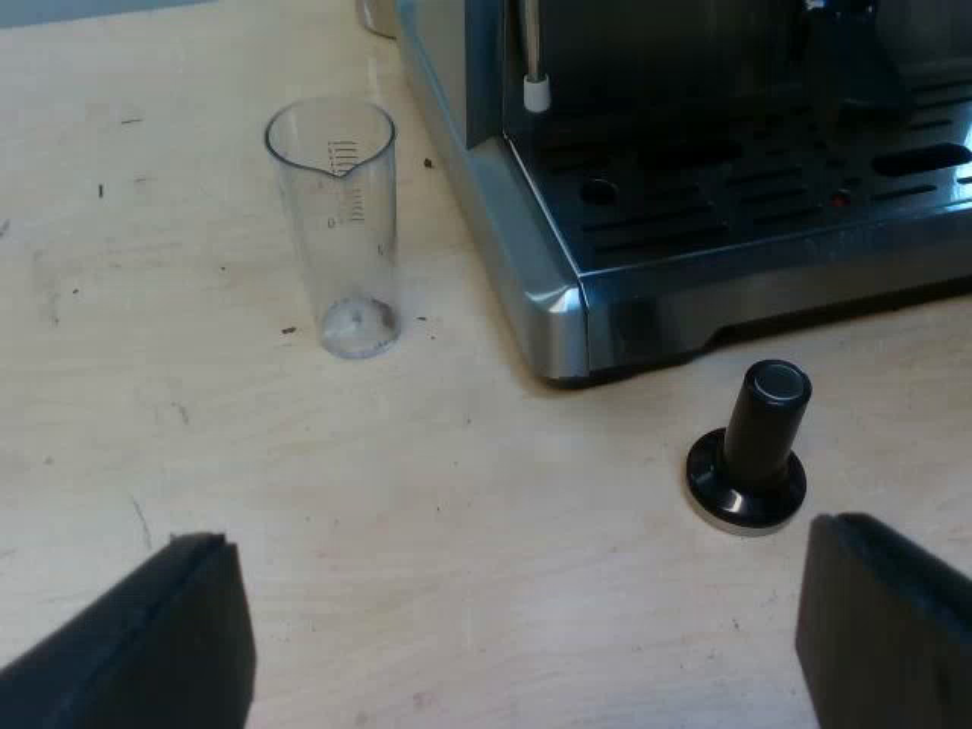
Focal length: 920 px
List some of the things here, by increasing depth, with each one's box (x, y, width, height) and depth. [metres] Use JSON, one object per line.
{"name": "black coffee tamper", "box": [686, 360, 127, 176], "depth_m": 0.377}
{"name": "clear plastic measuring cup", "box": [266, 97, 135, 261], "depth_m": 0.398}
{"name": "silver espresso machine", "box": [398, 0, 574, 384], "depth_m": 0.447}

